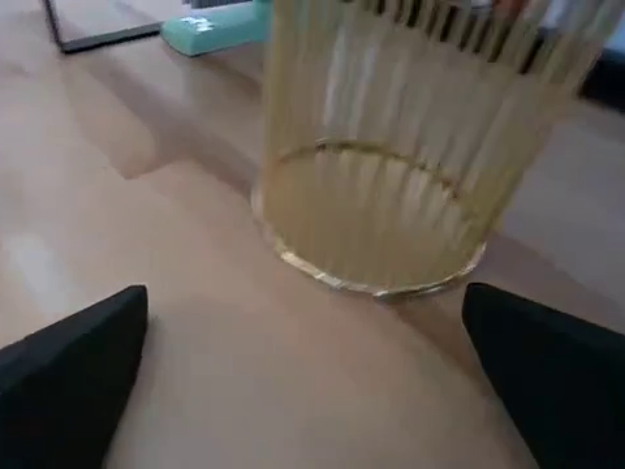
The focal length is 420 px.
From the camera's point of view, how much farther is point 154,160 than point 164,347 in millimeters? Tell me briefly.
52 mm more distance.
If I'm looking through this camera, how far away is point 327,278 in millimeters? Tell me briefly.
Close to 128 mm.
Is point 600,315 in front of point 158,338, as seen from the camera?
No
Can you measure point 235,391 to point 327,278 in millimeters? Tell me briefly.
About 44 mm, straight-line.
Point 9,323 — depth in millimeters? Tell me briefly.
100 mm.
